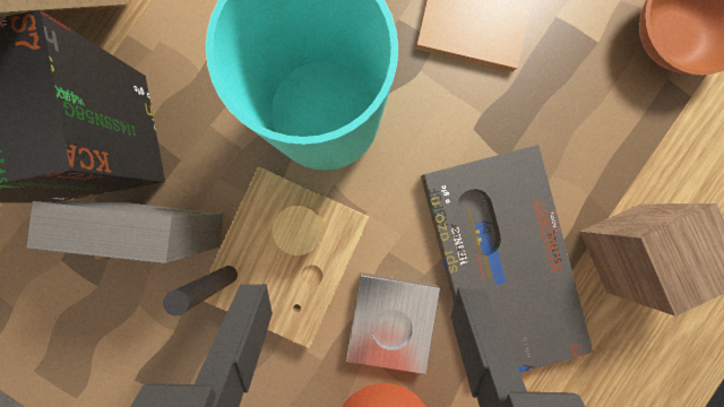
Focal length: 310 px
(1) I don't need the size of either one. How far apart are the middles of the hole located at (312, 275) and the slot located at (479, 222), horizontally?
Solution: 4.8 in
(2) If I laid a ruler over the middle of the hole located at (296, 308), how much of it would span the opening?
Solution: 0.2 in
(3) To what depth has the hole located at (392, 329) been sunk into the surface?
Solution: 0.2 in
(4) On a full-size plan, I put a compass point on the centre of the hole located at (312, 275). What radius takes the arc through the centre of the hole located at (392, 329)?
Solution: 2.6 in
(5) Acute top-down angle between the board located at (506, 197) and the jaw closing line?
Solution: 74°
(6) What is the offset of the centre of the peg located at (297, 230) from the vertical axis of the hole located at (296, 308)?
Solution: 2.1 in
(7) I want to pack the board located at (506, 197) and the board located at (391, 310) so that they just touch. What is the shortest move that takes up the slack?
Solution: 0.4 in
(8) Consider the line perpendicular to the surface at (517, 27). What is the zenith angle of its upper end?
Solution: 0°
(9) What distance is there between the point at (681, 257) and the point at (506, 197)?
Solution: 3.9 in
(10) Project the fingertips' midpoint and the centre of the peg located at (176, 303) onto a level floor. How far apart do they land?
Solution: 3.5 in
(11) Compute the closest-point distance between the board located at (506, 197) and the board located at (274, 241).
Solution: 1.7 in
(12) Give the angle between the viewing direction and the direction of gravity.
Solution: 1°
